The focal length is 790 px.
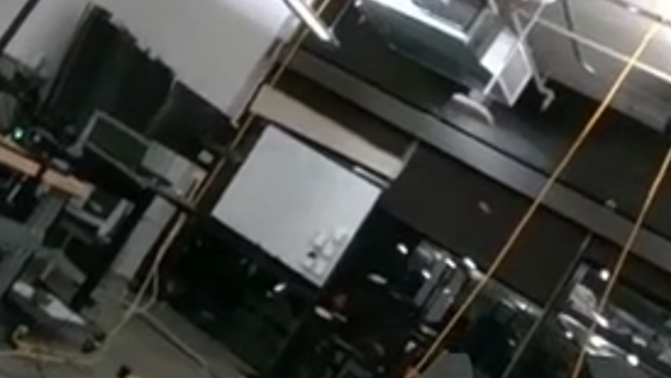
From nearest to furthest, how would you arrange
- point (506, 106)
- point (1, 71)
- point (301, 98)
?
point (1, 71) → point (506, 106) → point (301, 98)

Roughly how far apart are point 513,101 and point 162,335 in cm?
272.9

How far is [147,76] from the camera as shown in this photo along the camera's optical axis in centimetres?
384.0

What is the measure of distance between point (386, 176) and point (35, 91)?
2.33 meters

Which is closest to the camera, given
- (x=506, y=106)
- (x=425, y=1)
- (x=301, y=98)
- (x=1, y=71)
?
(x=1, y=71)

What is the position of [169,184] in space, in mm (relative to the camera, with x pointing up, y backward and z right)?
(14, -3997, -784)

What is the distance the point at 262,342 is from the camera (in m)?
5.31

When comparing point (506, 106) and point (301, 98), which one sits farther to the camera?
point (301, 98)

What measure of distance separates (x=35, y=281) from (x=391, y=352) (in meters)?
1.77

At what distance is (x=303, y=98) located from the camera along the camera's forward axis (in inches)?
221.21

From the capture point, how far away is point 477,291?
4703 millimetres

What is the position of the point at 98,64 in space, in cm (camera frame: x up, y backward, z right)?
(56.4, -391.1, -107.3)

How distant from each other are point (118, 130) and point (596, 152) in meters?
2.80

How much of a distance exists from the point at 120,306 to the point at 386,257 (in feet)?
5.35

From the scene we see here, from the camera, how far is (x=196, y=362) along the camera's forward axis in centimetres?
507.0

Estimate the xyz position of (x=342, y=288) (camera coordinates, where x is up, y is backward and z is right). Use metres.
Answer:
(-0.552, -4.346, 0.049)

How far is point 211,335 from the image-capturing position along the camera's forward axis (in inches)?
215.22

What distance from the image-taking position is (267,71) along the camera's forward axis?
18.262ft

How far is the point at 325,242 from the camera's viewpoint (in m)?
5.23

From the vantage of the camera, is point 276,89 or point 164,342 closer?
point 164,342

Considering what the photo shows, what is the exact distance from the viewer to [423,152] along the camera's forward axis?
520.4 cm

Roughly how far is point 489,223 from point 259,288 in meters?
1.62
